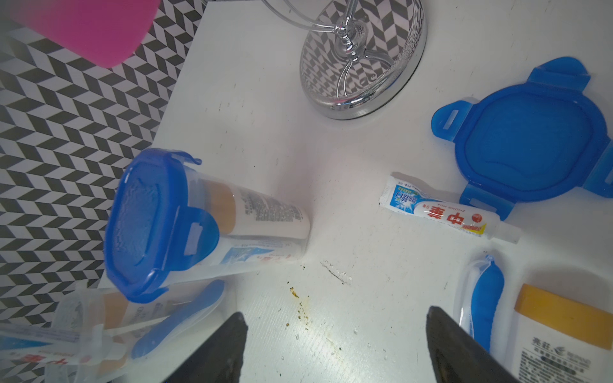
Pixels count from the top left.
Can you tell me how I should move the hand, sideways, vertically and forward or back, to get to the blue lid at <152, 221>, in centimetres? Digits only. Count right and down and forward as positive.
[-9.7, -2.4, +4.0]
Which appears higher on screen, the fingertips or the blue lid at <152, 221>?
The blue lid at <152, 221>.
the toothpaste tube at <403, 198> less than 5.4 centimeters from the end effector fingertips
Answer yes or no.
No.
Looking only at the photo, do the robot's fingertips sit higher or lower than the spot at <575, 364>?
Higher.
